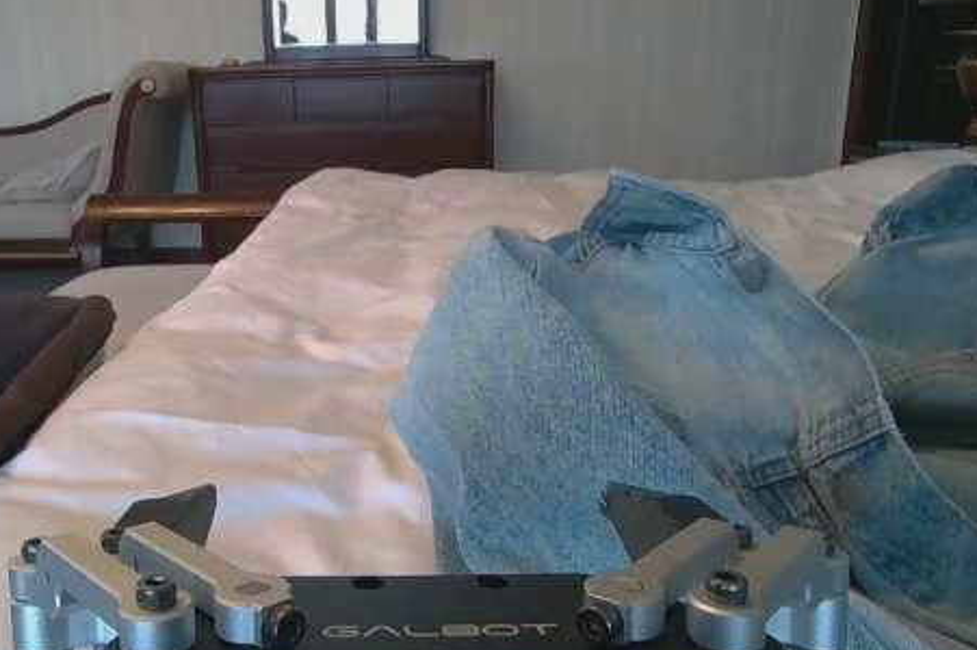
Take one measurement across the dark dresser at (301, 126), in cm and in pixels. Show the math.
True size ≈ 112.6 cm
Opposite edges: (196, 130), (493, 119)
Apparent size = √((493 − 196)² + (130 − 119)²) = 297 px
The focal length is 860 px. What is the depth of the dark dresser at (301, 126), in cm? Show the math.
Distance from the camera = focal length × true size / apparent size = 860 × 112.6 / 297 = 326.0 cm
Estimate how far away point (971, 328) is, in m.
0.585
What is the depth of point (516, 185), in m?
1.546
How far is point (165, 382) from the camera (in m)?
0.552
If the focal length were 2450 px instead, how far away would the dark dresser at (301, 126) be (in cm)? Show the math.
Distance from the camera = focal length × true size / apparent size = 2450 × 112.6 / 297 = 928.9 cm
